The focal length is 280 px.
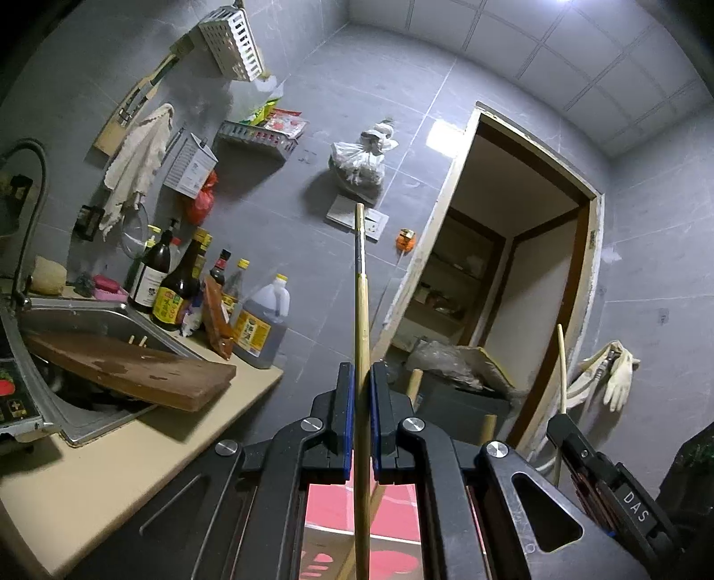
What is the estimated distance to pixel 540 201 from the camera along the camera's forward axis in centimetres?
151.6

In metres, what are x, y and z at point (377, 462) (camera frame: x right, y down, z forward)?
(0.005, 0.045, 0.066)

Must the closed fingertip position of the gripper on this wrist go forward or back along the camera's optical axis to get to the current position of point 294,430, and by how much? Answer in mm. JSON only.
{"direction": "back", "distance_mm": 56}

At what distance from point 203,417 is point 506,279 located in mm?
2121

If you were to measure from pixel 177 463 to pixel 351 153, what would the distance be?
2.661ft

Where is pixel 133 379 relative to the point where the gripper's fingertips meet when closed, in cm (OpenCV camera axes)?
(-27.2, 6.0, 10.7)

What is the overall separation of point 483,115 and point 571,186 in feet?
1.798

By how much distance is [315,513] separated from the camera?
0.241 m

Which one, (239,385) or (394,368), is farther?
(394,368)

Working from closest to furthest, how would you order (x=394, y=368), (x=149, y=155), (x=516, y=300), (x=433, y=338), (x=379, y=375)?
(x=379, y=375) → (x=149, y=155) → (x=516, y=300) → (x=394, y=368) → (x=433, y=338)

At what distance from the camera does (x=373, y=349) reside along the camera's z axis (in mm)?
792

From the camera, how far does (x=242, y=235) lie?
0.782 metres

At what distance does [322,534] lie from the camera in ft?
0.366

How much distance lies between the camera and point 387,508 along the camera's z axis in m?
0.298

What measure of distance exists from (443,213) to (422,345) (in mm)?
906

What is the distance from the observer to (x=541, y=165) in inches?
36.77

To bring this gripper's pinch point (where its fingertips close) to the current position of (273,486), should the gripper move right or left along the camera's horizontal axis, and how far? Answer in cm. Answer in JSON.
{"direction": "left", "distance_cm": 2.0}

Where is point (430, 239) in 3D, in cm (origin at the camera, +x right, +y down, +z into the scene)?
(22.5, -19.2, 81.7)

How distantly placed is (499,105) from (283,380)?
1377 mm

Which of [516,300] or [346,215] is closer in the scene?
[346,215]

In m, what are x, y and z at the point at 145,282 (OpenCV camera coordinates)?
(-0.547, -0.048, 0.545)

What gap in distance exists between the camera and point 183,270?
0.579 meters

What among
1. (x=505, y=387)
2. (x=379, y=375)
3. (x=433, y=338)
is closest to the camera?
(x=379, y=375)

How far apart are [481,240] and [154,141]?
7.576ft

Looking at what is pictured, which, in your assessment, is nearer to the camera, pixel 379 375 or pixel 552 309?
pixel 379 375

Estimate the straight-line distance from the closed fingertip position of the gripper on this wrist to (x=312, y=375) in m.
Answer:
0.683

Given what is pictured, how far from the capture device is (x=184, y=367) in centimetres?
37.1
